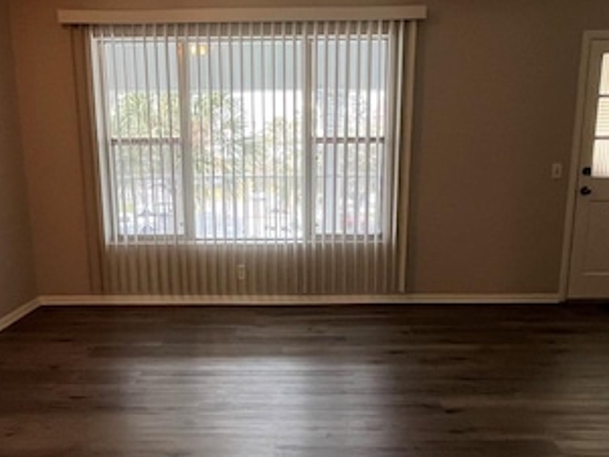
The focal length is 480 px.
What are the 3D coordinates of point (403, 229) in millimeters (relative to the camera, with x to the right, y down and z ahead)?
(790, 19, 3904)

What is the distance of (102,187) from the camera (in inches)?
152

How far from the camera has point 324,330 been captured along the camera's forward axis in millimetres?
3438

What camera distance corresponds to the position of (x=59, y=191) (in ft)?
12.8

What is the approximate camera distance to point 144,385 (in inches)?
104

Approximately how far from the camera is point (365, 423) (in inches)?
89.5

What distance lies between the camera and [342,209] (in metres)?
3.90

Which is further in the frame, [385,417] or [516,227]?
[516,227]

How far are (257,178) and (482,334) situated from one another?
2034 millimetres

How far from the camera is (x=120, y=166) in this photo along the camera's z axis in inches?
152

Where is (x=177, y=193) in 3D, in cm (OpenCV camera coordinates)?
(-104, -28, 388)

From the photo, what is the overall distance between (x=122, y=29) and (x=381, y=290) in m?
2.88

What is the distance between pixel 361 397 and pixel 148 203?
2.36 metres

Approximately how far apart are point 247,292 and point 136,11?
2.33 meters

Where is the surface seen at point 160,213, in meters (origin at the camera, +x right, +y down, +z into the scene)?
(-1.18, -0.11, 3.91)

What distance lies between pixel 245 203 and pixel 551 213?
8.11ft

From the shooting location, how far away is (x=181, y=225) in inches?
155

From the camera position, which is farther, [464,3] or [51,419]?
[464,3]

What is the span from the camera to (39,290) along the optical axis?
398cm

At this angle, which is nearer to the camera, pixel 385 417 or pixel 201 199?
pixel 385 417

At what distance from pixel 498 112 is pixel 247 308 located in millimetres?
2524
